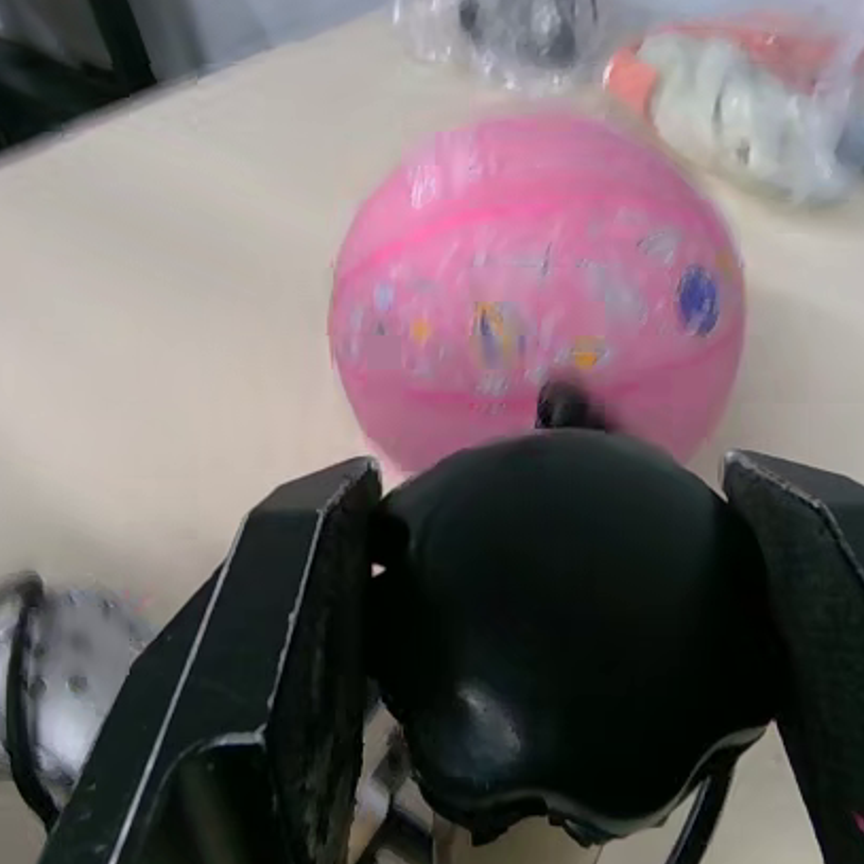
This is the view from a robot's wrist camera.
With the gripper opened to 1.6 centimetres, will the black handle fit between the fingers? Return a boolean.
=> false
How far back from the lens is the black handle?
=> I'd say 7.6 centimetres.
